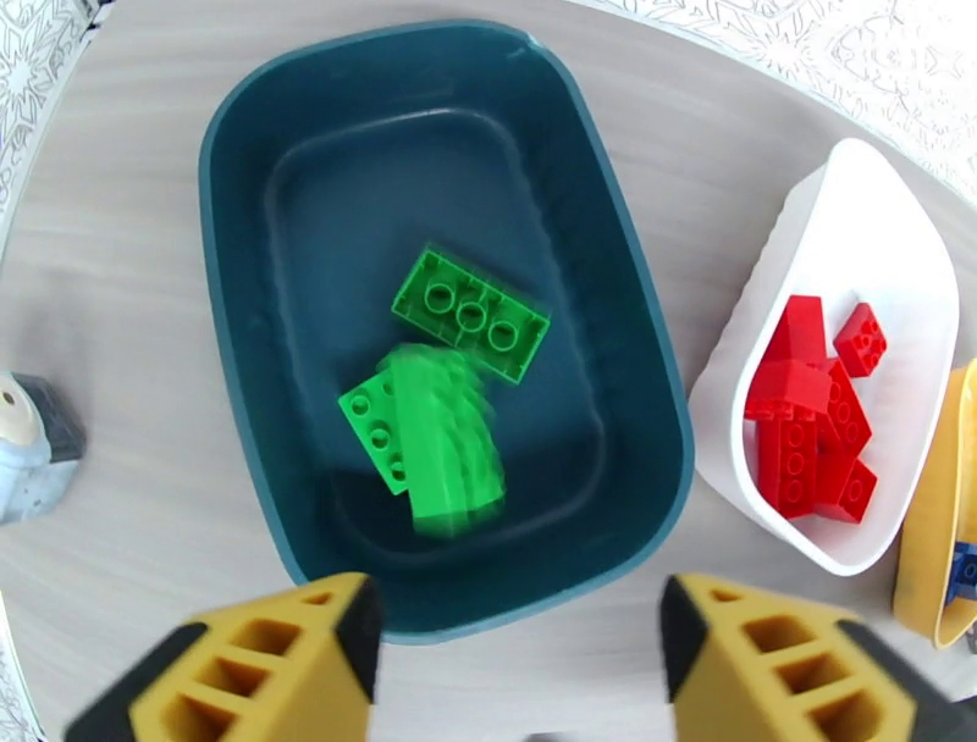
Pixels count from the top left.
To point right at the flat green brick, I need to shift 1.5 cm to the left and 0.1 cm up.
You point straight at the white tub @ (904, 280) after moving 28.1 cm to the right and 0.9 cm up.
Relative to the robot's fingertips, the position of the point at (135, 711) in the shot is lower.
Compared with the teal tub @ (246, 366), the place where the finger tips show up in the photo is lower.
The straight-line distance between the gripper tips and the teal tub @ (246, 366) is 13.3 cm.
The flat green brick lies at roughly 21.9 cm from the camera.
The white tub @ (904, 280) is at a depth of 27.1 cm.
